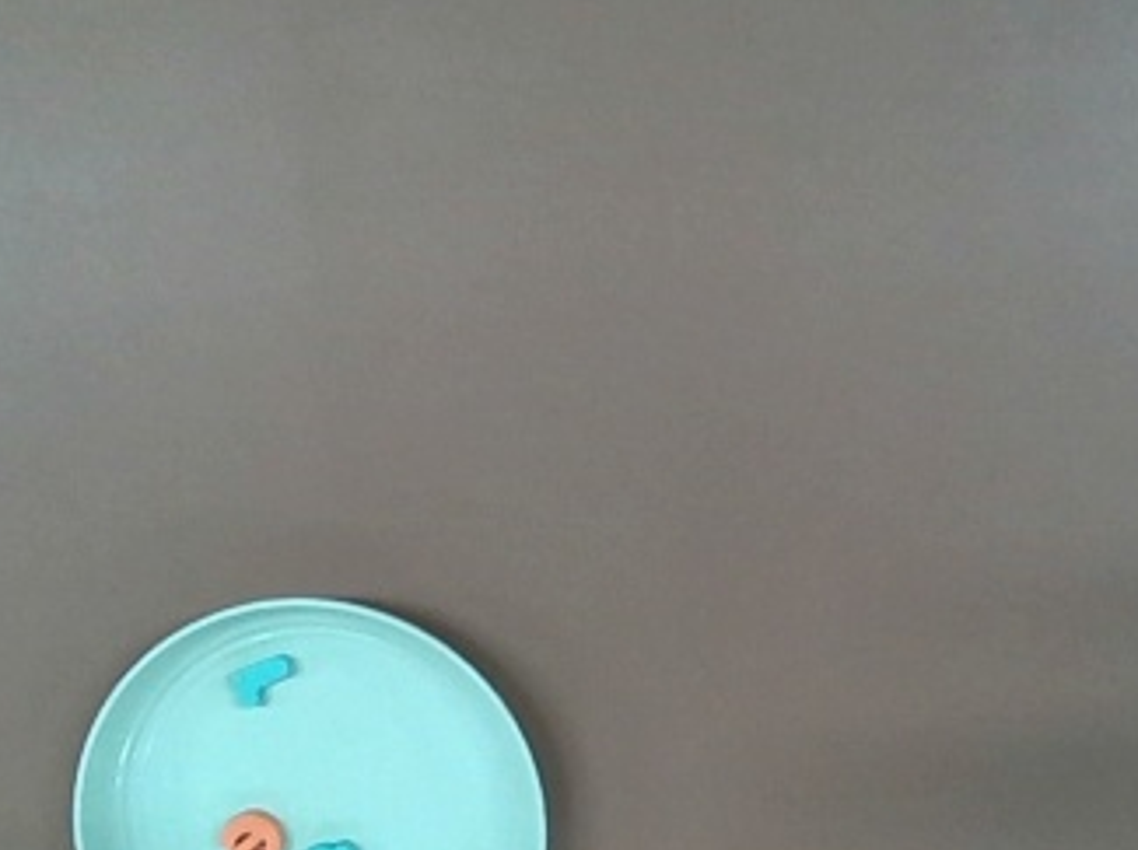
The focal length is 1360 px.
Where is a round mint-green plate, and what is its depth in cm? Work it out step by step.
Position in the image: (386, 750)
Opposite edges: (75, 823), (544, 823)
Apparent size = 544 − 75 = 469 px
Actual size ≈ 19.7 cm
Depth = focal length × actual size / apparent size = 1360 × 19.7 / 469 = 57.1 cm
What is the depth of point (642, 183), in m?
0.546
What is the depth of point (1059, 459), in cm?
55.9
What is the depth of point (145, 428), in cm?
56.5
